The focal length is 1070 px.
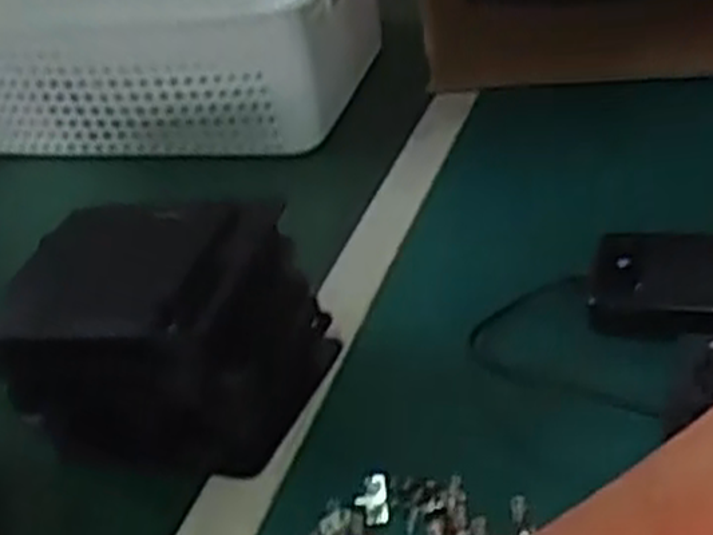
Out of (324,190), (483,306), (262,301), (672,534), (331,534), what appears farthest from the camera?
(324,190)

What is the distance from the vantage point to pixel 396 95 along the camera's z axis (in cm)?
95.4

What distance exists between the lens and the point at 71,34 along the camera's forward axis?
826 mm

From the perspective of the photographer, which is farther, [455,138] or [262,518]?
[455,138]

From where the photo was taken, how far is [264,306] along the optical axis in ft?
1.825

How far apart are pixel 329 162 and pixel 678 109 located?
0.293m

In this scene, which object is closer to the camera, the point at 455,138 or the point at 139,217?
the point at 139,217

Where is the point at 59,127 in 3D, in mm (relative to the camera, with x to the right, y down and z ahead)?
(-239, -113, 879)

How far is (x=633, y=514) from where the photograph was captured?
0.310 meters

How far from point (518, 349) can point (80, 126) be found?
45.0 centimetres

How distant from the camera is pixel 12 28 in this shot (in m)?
0.844

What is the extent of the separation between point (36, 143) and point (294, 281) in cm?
41.2

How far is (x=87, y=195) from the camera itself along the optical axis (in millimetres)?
907

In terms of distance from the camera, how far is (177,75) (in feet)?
2.663

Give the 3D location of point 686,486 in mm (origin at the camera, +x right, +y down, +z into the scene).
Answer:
(98, 65, 313)

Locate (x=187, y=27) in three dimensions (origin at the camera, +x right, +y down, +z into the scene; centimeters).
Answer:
(-12.2, -17.4, 78.1)

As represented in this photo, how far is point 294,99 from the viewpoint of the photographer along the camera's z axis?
2.694 ft

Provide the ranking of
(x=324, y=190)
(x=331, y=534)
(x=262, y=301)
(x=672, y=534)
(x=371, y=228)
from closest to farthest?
(x=672, y=534)
(x=331, y=534)
(x=262, y=301)
(x=371, y=228)
(x=324, y=190)

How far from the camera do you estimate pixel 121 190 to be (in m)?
0.907

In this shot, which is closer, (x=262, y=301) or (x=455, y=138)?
(x=262, y=301)

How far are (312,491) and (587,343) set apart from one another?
0.563 feet

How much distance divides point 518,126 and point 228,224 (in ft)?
1.222

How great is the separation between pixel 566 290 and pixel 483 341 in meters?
0.057
